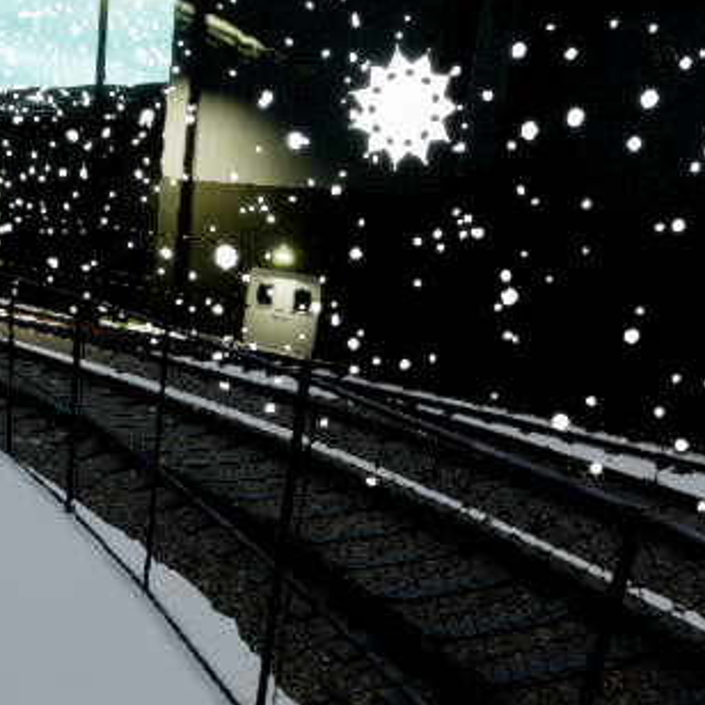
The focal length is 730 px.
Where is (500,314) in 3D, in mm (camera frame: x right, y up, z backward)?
(3839, 829, -20094)

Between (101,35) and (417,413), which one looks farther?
(101,35)

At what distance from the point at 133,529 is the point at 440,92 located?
20.2 feet

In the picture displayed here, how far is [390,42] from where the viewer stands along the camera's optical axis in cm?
2207

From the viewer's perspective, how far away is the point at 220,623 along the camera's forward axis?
5.13 meters

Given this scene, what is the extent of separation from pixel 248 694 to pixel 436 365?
1716 centimetres

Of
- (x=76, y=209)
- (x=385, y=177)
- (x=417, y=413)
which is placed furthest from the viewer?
(x=76, y=209)

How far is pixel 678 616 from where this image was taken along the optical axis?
6.72 m

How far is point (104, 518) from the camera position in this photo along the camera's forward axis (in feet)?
22.8

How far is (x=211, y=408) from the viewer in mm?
13359

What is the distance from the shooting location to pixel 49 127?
4433cm

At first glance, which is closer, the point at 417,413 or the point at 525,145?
the point at 417,413

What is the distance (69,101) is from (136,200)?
17.8m

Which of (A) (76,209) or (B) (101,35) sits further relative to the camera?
(A) (76,209)

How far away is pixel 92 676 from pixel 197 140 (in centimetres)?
2389

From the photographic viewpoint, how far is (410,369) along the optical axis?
20.9m

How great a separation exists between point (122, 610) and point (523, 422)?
11.1m

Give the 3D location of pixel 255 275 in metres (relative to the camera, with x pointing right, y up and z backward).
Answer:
(-3.26, 2.33, -24.81)

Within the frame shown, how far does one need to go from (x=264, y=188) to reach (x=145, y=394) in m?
13.6

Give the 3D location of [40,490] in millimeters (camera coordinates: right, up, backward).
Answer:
(-3320, -1477, -7450)

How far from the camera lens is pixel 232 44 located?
2522 cm

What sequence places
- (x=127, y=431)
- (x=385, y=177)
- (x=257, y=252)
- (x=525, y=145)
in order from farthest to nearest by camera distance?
(x=257, y=252) → (x=385, y=177) → (x=525, y=145) → (x=127, y=431)

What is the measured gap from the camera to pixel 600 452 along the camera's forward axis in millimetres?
13976
